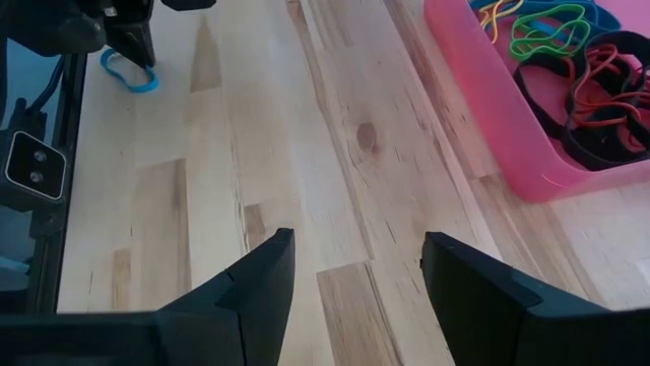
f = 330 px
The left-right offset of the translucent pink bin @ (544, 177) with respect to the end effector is 12.5 cm right.
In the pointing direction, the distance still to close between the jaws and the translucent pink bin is 10.1 cm.
